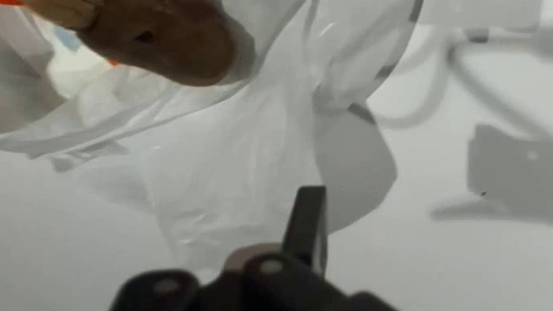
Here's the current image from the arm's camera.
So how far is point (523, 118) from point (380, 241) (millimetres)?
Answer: ~120 mm
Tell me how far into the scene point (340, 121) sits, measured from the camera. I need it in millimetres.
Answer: ~329 mm
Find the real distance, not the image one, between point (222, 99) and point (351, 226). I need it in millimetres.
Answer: ~114 mm
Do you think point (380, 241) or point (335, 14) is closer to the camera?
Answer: point (335, 14)
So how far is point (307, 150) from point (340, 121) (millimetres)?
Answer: ~34 mm
